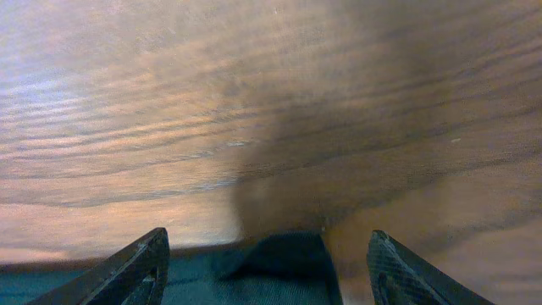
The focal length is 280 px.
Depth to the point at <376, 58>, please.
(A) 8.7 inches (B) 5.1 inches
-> (B)
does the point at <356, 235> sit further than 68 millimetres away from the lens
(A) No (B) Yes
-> (B)
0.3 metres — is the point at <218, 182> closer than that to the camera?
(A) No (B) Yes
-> (B)
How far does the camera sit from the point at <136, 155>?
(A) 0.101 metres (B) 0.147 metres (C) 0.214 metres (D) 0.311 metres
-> (B)
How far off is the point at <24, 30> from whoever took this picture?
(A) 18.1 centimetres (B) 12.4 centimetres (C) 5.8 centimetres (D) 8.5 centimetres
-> (A)
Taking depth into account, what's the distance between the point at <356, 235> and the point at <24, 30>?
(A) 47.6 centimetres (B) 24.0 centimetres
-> (B)
